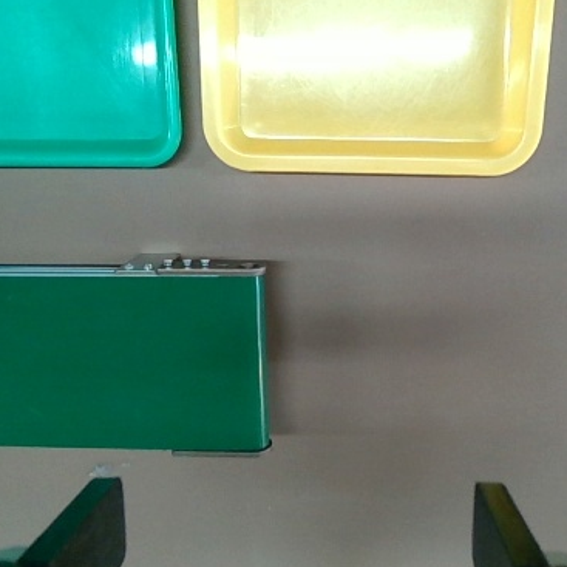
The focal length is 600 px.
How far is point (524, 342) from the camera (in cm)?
53.7
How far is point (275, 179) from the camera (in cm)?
50.6
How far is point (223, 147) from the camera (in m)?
0.473
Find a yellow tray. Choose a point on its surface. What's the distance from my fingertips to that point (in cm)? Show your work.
Where the fingertips would meet: at (304, 498), depth ≈ 16.4 cm
Yellow tray: at (379, 33), depth ≈ 47.4 cm
Ahead = object depth − fingertip depth = 47.4 − 16.4 = 31.0 cm
Right of the fingertips ≈ 3.9 cm
Down from the fingertips ≈ -25.7 cm
Total distance = √(ahead² + right² + down²) = √(31.0² + 3.9² + (-25.7)²) = 40.5 cm
